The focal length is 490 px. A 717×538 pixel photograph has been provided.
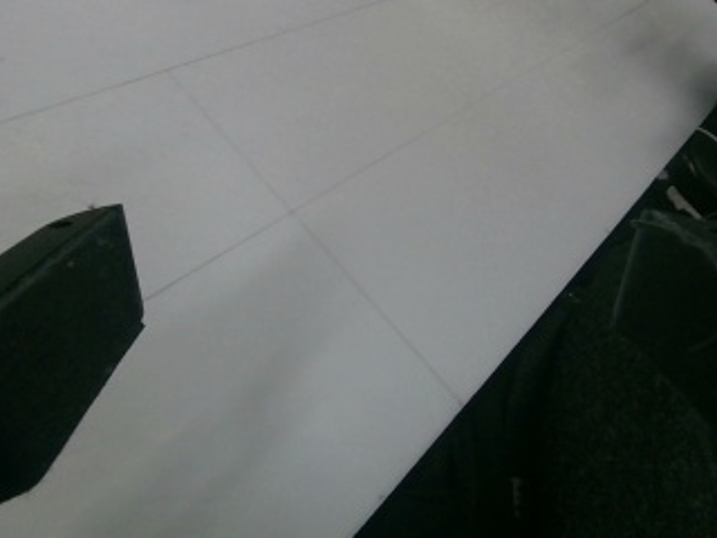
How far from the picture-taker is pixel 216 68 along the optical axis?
0.234 metres

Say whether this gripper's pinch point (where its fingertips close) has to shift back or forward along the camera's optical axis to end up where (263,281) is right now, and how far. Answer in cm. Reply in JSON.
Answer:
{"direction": "forward", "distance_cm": 8.2}

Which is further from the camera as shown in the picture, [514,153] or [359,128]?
[514,153]

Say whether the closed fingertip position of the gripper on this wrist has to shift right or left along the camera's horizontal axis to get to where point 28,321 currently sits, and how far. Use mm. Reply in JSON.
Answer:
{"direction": "left", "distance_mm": 44}

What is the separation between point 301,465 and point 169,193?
0.380ft

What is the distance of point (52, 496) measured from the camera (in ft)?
0.442

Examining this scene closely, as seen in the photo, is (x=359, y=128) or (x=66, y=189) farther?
(x=359, y=128)

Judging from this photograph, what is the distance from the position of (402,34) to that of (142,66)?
6.23 inches

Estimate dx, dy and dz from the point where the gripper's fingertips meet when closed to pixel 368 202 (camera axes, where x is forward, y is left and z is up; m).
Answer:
(0.119, -0.003, 0.026)

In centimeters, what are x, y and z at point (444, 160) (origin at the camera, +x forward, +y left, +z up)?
(25.9, -4.6, 5.8)

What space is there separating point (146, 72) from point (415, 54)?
15.7cm

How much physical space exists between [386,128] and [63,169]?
0.151 m

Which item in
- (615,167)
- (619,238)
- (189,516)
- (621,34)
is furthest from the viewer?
(621,34)

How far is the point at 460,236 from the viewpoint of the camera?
23.7 cm

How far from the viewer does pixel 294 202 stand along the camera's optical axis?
212 mm

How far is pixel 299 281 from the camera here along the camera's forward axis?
195 millimetres

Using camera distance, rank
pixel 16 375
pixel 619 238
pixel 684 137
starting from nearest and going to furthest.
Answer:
1. pixel 16 375
2. pixel 619 238
3. pixel 684 137

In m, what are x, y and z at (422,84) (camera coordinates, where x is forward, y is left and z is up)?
(0.283, -0.037, 0.107)

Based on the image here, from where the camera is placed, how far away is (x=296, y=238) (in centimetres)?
20.4

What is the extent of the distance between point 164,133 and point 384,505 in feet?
0.564

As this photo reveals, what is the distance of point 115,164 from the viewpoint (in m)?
0.191

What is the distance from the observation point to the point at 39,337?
6.3 cm

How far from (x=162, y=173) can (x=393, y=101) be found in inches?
5.22

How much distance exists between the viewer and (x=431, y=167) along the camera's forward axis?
253 mm

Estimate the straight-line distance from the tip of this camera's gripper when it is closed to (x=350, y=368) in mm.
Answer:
88

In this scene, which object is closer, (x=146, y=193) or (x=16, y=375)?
(x=16, y=375)

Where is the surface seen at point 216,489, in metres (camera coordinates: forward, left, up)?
(0.150, 0.045, -0.069)
